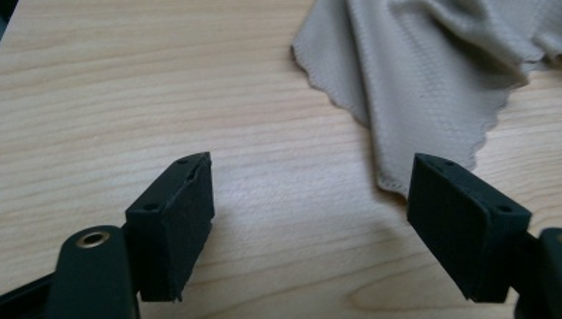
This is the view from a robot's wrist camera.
Q1. Depth estimate for the beige cloth near (436,64), please.
A1. The camera is 14.9 centimetres from the beige cloth near (436,64).

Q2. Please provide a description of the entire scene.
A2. A beige-grey textured cloth with a wavy edge lies loosely folded on a light wood-grain surface, towards the upper right of the view. Two black gripper fingers extend into the lower part of the image, one on each side, with nothing held between them.

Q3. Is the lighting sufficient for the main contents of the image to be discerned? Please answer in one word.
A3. Yes

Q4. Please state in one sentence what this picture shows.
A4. The picture shows the black fingers of an open gripper above a light wooden surface on which a beige-grey cloth is lying.

